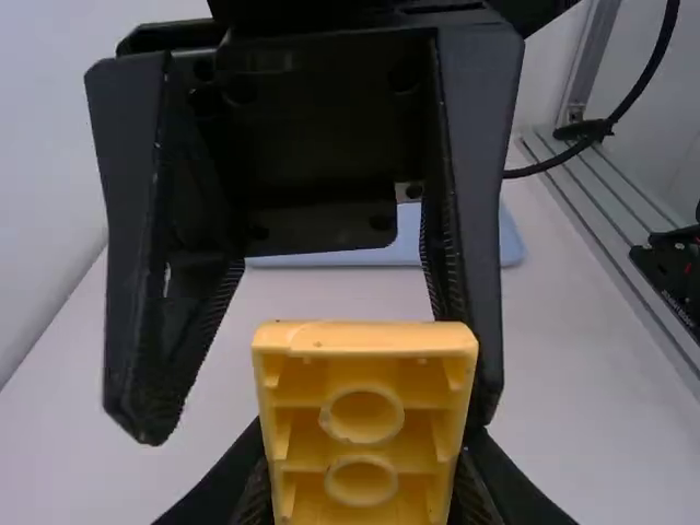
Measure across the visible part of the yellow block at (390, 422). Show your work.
Real size ≈ 3.2 cm
Opposite edges: (261, 422), (465, 422)
Size in pixels = 465 − 261 = 204 px
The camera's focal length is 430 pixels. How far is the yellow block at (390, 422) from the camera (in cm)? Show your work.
Distance from the camera = focal length × real size ÷ size in pixels = 430 × 3.2 ÷ 204 = 6.7 cm
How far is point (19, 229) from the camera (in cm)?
45.1
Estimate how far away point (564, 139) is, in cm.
79.3
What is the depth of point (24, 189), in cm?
45.8
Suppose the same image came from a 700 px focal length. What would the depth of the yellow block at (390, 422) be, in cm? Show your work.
Distance from the camera = focal length × real size ÷ size in pixels = 700 × 3.2 ÷ 204 = 11.0 cm
